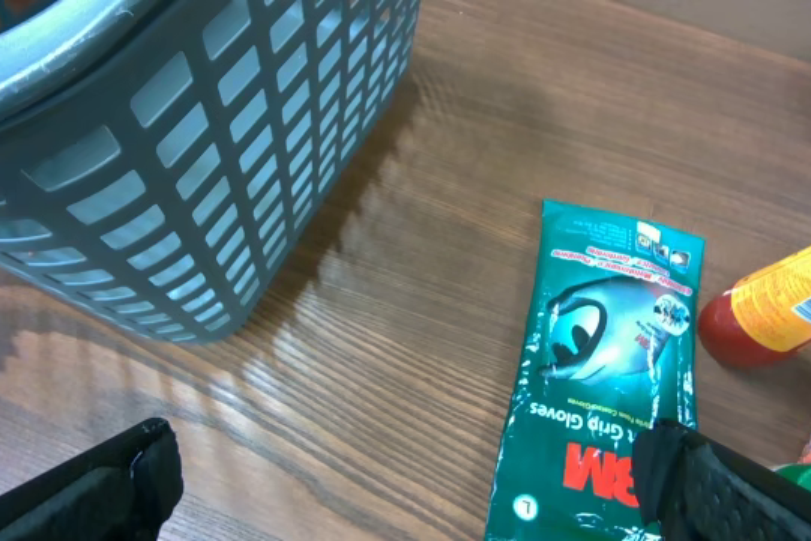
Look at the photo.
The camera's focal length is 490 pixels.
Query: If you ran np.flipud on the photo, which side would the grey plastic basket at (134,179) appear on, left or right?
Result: Left.
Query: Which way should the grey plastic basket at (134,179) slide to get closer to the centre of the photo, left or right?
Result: Right.
